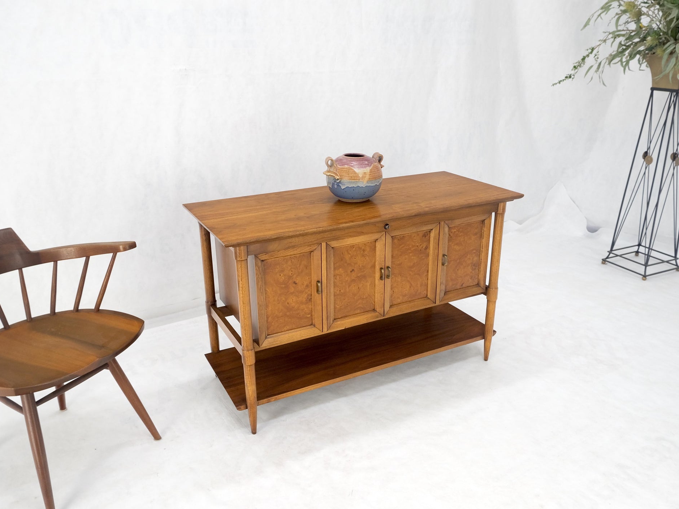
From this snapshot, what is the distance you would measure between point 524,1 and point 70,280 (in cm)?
350

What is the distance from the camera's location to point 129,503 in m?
1.89

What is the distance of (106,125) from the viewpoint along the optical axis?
2.75m

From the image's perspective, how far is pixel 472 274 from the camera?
2.57 meters

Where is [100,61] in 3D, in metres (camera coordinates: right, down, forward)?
(-1.15, -0.93, 2.66)

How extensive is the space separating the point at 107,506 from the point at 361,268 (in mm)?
1245

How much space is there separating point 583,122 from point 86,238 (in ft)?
12.4

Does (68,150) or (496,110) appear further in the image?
(496,110)

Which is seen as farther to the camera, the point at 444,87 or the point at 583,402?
the point at 444,87

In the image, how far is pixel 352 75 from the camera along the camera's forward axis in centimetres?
338

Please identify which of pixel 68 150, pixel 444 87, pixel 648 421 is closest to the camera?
pixel 648 421

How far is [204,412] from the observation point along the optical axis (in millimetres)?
2364

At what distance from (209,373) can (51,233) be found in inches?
42.4

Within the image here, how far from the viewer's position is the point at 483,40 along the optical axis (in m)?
3.83

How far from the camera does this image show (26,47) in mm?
2495

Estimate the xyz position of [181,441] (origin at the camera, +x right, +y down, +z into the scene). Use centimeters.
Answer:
(-63, 74, 218)

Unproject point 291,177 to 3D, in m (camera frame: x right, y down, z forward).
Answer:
(-0.29, -0.47, 3.33)

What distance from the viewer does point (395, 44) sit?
347 centimetres

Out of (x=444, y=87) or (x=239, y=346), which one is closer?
(x=239, y=346)

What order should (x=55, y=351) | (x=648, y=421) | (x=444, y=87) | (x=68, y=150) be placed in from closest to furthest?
(x=55, y=351) → (x=648, y=421) → (x=68, y=150) → (x=444, y=87)

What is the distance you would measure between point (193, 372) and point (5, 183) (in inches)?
49.5

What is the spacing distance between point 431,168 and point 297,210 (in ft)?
6.18

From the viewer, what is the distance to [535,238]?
14.2ft
